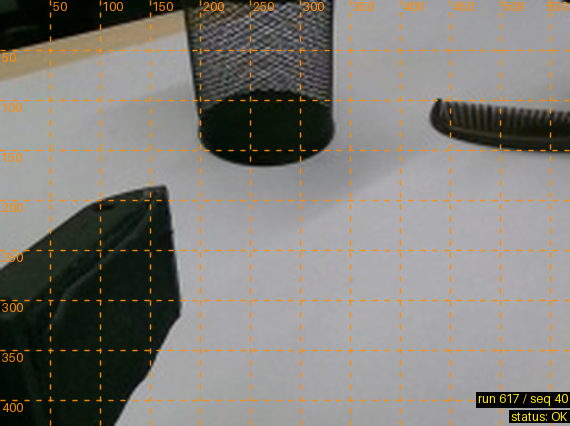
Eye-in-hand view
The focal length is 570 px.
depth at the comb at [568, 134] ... 34 cm.
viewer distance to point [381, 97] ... 40 cm.
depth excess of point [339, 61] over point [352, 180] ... 13 cm.
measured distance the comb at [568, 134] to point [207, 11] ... 23 cm.
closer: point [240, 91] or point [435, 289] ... Point [435, 289].
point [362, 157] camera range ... 34 cm.
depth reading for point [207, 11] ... 28 cm.
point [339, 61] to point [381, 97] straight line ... 7 cm.
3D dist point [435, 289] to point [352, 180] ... 9 cm.
